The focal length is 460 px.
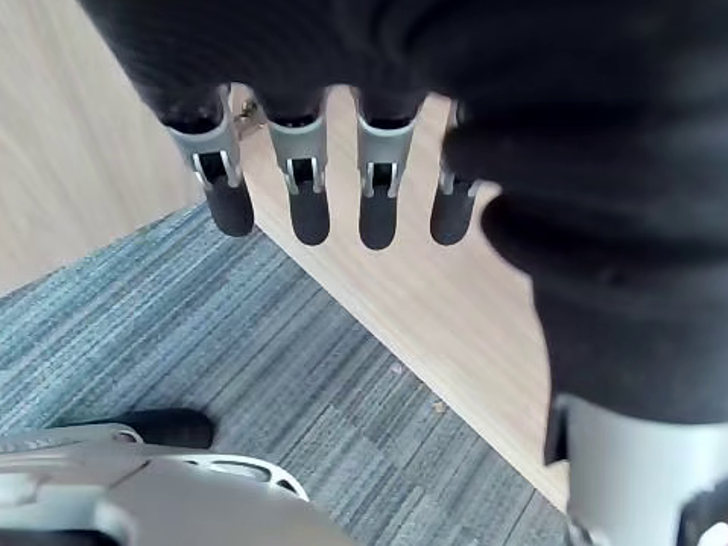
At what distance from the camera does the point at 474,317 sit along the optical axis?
64.8 centimetres

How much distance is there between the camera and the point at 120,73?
1.134 feet

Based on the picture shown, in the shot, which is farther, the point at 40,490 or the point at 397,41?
the point at 40,490

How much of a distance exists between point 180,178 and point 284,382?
27.7 cm

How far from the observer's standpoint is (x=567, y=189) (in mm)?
45

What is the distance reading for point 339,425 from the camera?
1.973 ft

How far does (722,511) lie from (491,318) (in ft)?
2.032

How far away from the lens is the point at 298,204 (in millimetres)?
166

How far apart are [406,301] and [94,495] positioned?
1.789 ft

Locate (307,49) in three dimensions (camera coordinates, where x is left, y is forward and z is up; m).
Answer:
(0.008, 0.066, 0.030)

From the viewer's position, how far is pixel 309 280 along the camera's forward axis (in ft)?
2.153

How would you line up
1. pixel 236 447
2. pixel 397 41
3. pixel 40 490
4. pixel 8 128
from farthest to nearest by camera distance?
pixel 236 447 → pixel 8 128 → pixel 40 490 → pixel 397 41

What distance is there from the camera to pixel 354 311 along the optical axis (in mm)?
643

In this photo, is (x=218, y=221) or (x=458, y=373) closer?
(x=218, y=221)

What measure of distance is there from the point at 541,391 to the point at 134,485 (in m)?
0.645

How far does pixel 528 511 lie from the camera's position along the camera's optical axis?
2.096 feet

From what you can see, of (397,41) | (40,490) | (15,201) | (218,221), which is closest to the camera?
(397,41)

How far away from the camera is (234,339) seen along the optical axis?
0.598 metres

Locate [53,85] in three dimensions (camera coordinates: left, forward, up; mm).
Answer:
(203, 317, 121)

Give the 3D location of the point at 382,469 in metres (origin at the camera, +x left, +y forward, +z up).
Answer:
(-0.025, 0.598, -0.265)

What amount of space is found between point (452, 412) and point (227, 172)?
59.5cm

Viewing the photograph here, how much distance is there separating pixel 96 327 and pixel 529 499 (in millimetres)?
632

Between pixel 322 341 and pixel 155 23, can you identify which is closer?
pixel 155 23
